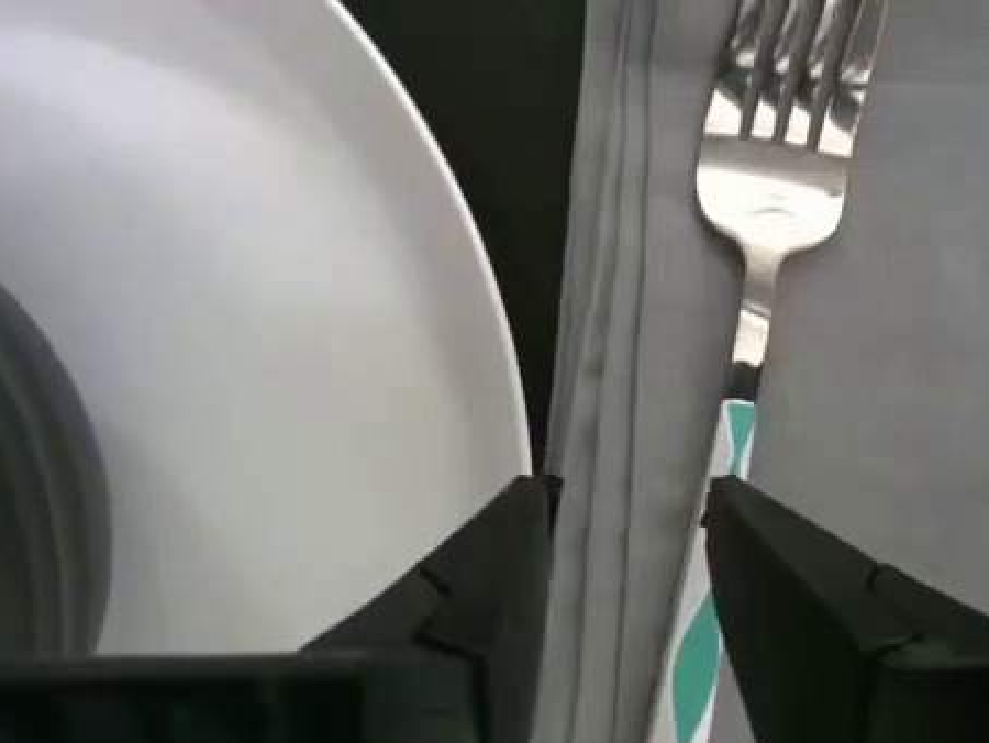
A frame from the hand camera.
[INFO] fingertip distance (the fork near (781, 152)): 7.6 centimeters
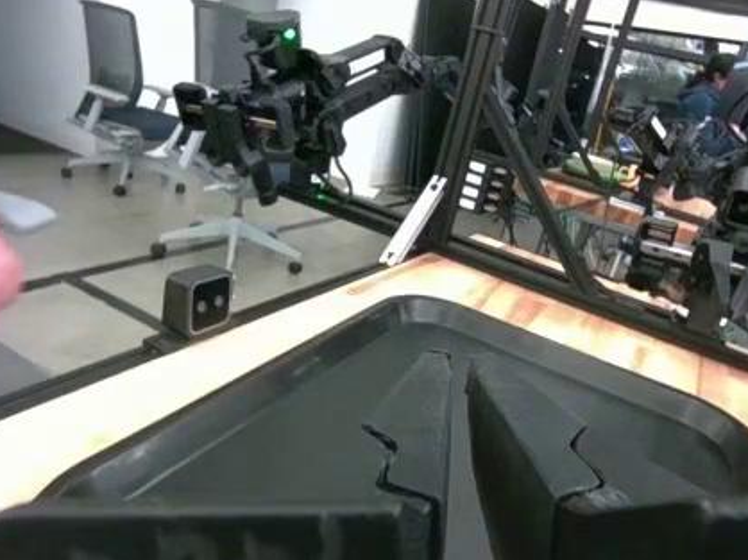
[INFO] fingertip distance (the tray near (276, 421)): 31.9 centimeters
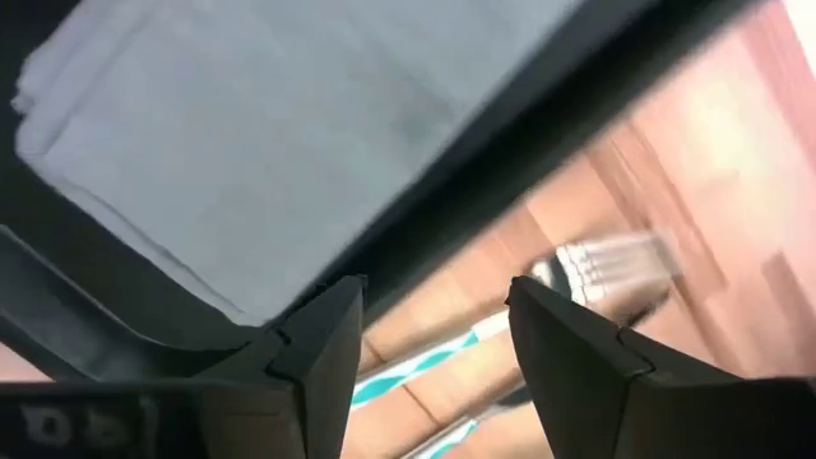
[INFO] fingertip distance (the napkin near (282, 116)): 9.5 centimeters
